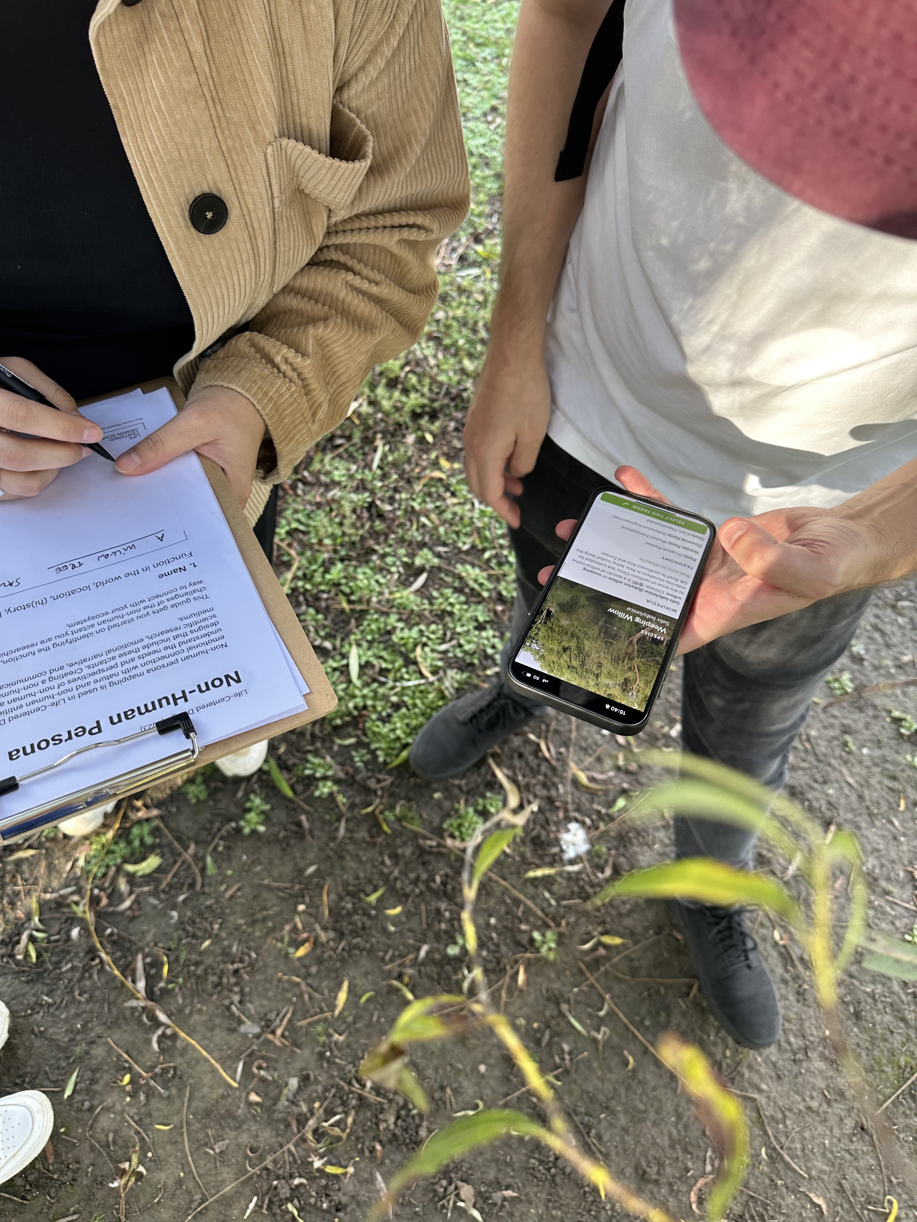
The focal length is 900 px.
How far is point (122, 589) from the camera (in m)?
0.644
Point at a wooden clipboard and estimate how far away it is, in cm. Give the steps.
Location: (267, 598)
Edge pixels: (171, 378), (296, 726)
Apparent size = √((296 - 171)² + (726 - 378)²) = 370 px
True size ≈ 26.9 cm
Depth = focal length · true size / apparent size = 900 · 26.9 / 370 = 65.4 cm
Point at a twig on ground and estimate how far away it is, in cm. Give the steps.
Location: (125, 980)
Edge pixels: (91, 873), (233, 1088)
Apparent size = √((233 - 91)² + (1088 - 873)²) = 258 px
True size ≈ 31.3 cm
Depth = focal length · true size / apparent size = 900 · 31.3 / 258 = 109.2 cm
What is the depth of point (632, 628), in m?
0.795
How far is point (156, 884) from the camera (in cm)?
113.9
